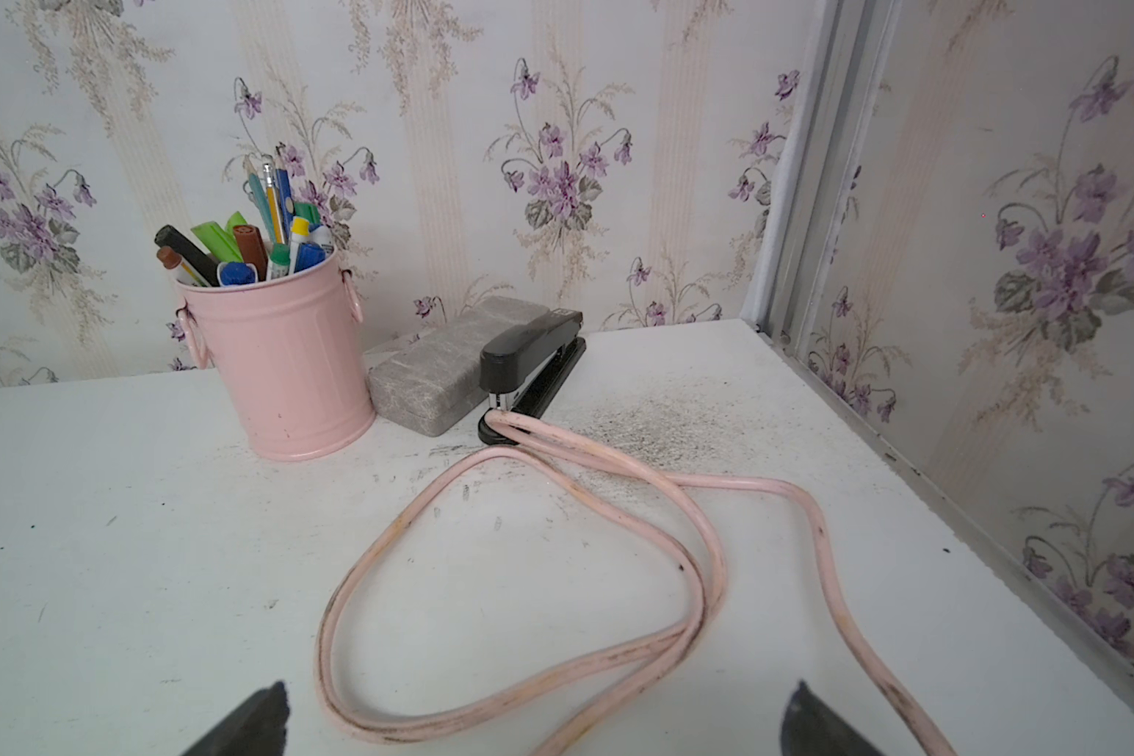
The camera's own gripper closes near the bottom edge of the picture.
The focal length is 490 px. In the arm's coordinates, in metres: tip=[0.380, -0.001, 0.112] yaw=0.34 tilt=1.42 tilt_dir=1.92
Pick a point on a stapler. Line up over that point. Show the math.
Stapler: pixel (530, 350)
Where the gripper would land: below the image
Offset right in the image ≈ -0.001 m
Offset up in the image ≈ 0.261 m
Image right, in the arm's axes = (cos(yaw), sin(yaw)) = (cos(0.34), sin(0.34)) = (0.943, 0.333)
Image up, in the arm's axes = (-sin(yaw), cos(yaw)) = (-0.333, 0.943)
Move = offset right × image right + offset up × image up = -0.001 × (0.943, 0.333) + 0.261 × (-0.333, 0.943) = (-0.088, 0.246) m
Target = tip + move = (0.380, -0.001) + (-0.088, 0.246) = (0.292, 0.245) m
Length of the move = √((-0.088)² + 0.246²) = 0.261 m
Lined up to begin with (within 0.02 m)? 0.261 ≥ 0.02, so no
